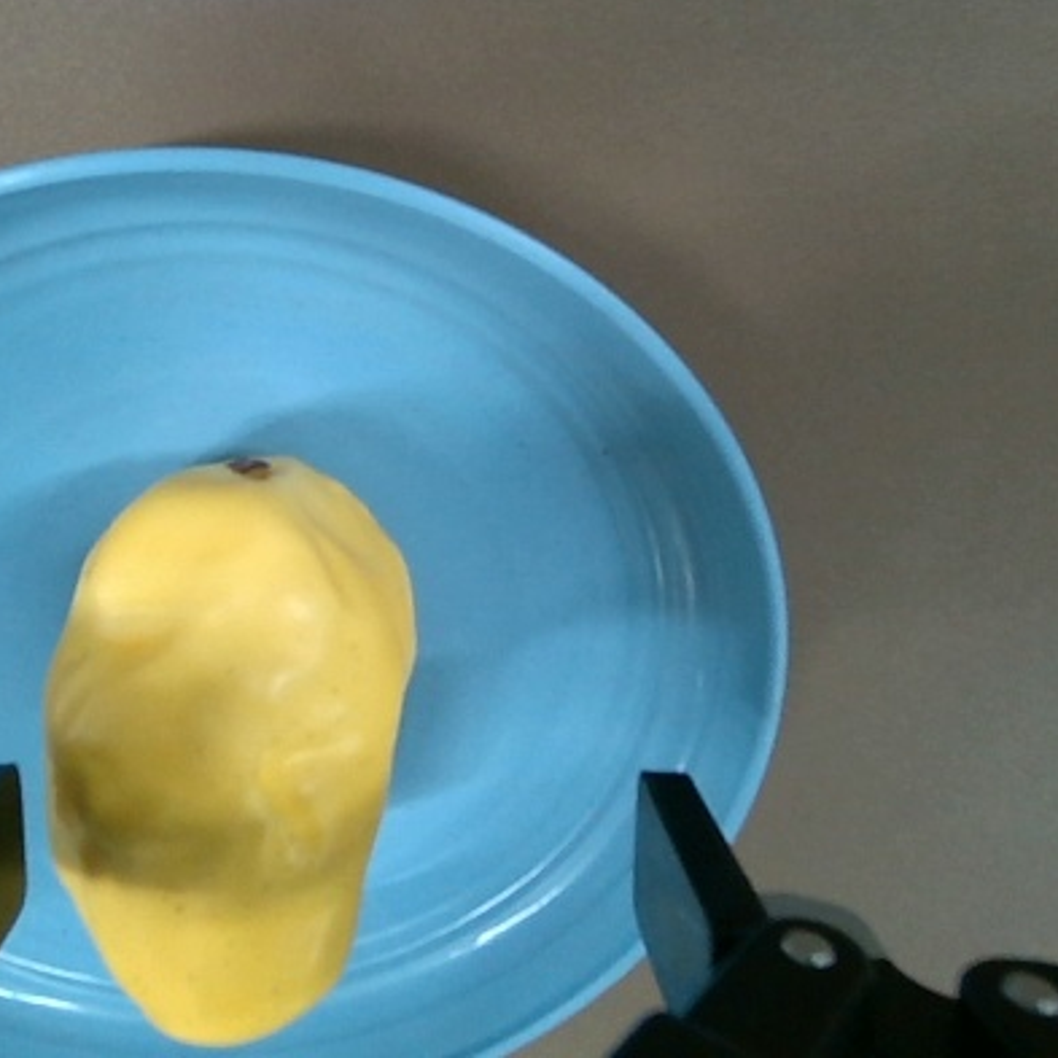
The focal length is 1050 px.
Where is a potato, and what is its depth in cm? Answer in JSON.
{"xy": [235, 749], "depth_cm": 13.6}
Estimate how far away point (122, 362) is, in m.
0.172
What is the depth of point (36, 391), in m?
0.172
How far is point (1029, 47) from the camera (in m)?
0.172
